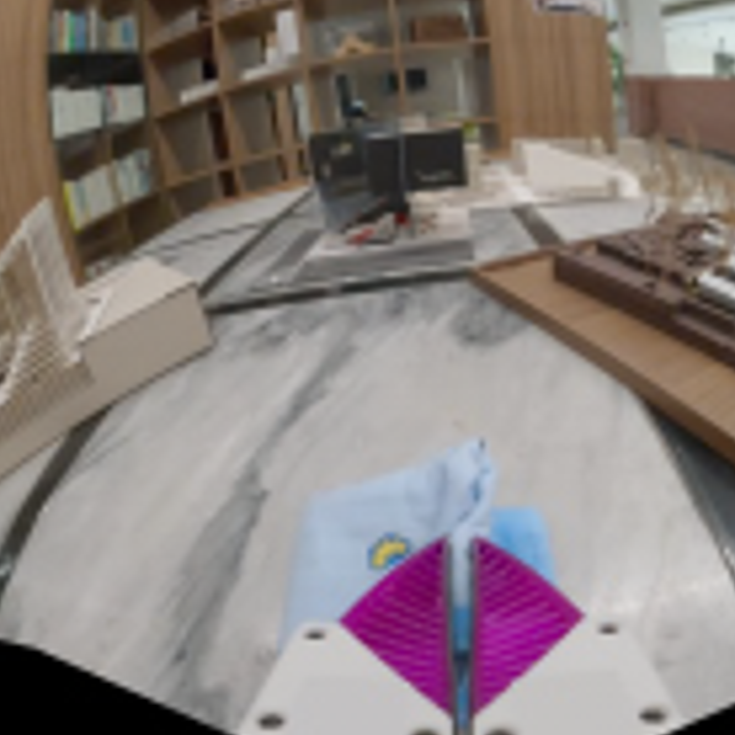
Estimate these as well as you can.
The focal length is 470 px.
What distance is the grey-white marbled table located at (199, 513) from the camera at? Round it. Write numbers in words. thirty-two centimetres
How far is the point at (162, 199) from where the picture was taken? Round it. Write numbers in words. two hundred eighty-seven centimetres
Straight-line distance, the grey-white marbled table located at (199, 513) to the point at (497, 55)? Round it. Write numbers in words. two hundred seventy-seven centimetres
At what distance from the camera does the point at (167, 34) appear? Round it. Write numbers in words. two hundred fifty-one centimetres
